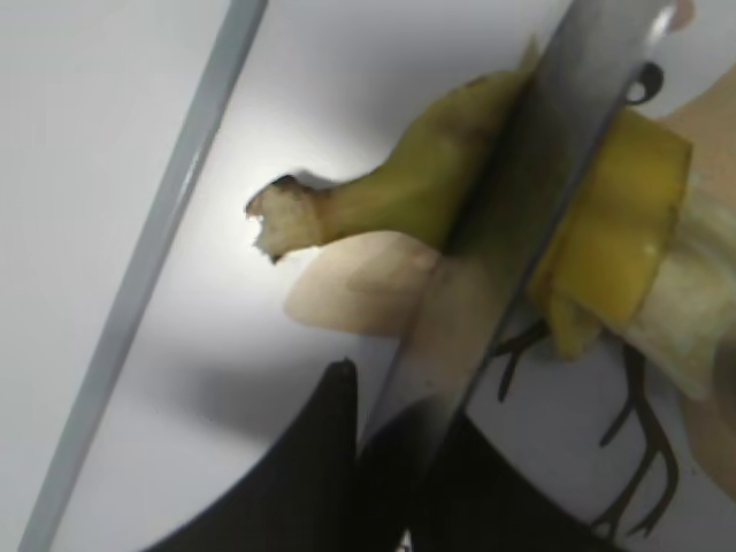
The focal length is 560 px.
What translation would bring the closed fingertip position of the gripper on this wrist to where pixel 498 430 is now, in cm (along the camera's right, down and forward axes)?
(2.6, 0.5, 0.3)

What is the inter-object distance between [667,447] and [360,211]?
0.086 meters

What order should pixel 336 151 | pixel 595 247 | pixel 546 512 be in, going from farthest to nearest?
pixel 336 151 > pixel 595 247 > pixel 546 512

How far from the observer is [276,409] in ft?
0.407

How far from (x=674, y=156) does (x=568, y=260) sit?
0.076 feet

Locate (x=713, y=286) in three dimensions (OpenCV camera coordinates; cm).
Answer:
(5.9, 0.5, 9.8)

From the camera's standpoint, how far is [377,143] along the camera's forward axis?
11.3 centimetres

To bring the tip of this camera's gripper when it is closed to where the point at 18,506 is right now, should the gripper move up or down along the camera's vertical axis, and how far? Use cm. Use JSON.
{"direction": "down", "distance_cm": 2.4}

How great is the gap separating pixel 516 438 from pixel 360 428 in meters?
0.034

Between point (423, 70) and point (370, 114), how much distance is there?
13mm

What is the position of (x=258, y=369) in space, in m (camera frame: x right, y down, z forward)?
(-0.024, 0.024, 0.122)

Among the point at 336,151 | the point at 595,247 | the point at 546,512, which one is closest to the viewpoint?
the point at 546,512

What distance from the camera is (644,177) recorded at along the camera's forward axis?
0.297ft

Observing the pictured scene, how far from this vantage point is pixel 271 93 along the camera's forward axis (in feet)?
0.365

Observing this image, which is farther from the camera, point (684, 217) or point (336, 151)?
point (336, 151)

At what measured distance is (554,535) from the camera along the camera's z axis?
0.209 ft

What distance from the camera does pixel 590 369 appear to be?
120mm

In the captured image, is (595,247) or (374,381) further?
(374,381)

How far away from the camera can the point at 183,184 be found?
115 millimetres

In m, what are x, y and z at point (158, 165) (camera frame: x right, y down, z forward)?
(-0.043, -0.019, 0.114)

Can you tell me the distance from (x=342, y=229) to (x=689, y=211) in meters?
0.057

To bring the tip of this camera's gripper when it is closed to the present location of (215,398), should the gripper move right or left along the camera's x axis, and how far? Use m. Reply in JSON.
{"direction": "left", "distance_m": 0.036}

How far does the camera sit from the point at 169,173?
0.114 meters

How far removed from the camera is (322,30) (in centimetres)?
10.9

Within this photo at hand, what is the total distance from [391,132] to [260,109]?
0.086ft

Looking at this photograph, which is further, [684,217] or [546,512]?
[684,217]

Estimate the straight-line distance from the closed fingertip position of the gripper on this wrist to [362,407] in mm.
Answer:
5
